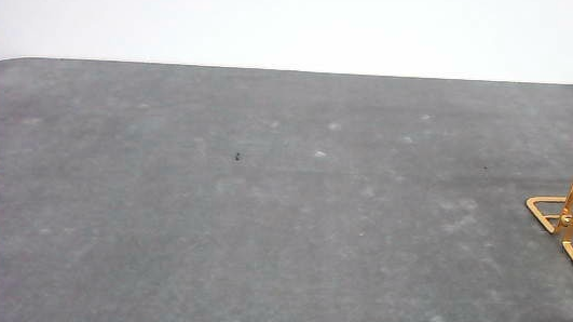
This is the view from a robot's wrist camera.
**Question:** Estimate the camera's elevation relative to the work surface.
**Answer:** The camera is at 20.3 cm.

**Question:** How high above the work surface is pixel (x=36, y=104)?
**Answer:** It's 0.0 cm up.

